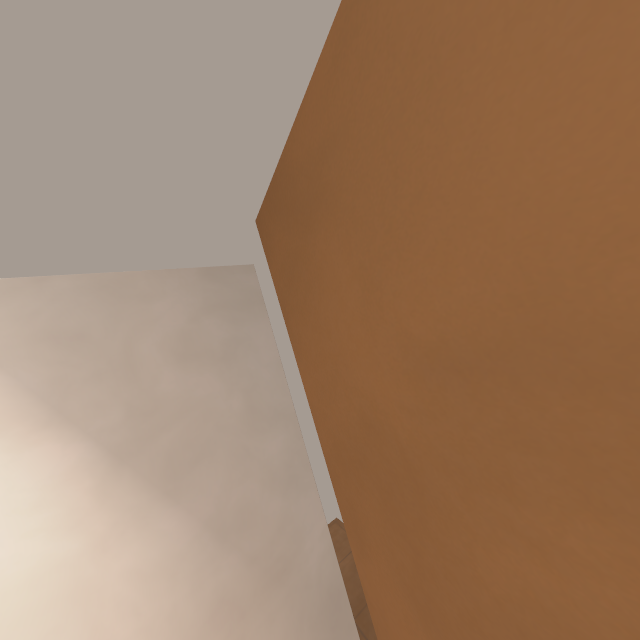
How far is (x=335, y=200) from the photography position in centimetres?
40.9

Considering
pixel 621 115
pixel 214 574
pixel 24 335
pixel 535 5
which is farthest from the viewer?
pixel 214 574

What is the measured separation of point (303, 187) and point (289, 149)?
99 mm

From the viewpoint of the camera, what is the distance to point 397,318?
344 millimetres

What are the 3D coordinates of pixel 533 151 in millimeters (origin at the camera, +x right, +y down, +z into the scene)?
(181, -143, 195)

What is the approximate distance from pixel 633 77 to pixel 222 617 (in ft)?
4.10

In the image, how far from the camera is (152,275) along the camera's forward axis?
2.695 ft

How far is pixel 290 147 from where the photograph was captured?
1.622ft

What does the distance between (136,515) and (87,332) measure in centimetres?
54.5

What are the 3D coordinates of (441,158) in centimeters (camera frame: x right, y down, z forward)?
(13.4, -17.8, 25.5)

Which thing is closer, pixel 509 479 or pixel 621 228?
pixel 621 228

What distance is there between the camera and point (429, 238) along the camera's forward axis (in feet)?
0.93

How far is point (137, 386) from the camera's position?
720 millimetres

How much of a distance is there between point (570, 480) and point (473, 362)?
126 mm

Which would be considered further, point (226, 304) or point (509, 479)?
point (226, 304)

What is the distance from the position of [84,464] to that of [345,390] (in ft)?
2.44

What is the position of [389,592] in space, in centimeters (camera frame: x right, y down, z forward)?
(14.9, 58.5, 49.5)

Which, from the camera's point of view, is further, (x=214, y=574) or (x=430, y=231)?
(x=214, y=574)

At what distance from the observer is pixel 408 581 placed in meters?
0.44

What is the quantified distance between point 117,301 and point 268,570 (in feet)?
3.31

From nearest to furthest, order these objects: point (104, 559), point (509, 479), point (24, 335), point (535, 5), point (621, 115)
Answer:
1. point (621, 115)
2. point (535, 5)
3. point (509, 479)
4. point (104, 559)
5. point (24, 335)

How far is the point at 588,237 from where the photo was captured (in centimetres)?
17.9

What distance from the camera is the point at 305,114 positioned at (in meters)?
0.43
